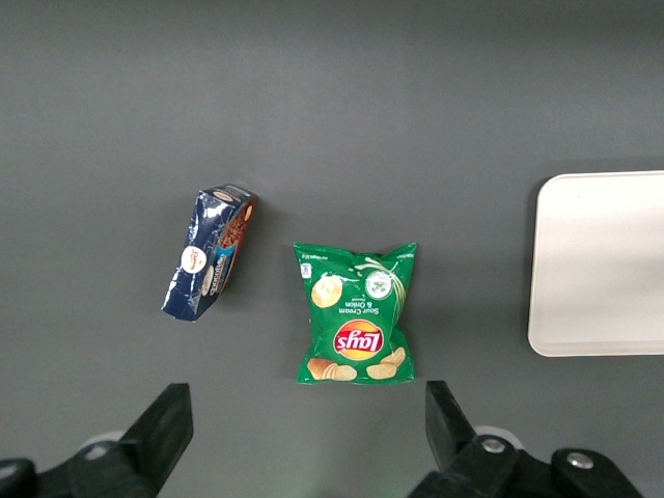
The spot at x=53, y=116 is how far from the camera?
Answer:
That's 0.519 m.
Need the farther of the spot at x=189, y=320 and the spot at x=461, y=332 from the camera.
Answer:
The spot at x=461, y=332 is deeper.
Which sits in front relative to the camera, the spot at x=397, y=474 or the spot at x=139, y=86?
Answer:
That would be the spot at x=139, y=86.
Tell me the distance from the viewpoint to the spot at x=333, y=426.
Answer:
Roughly 0.618 m.
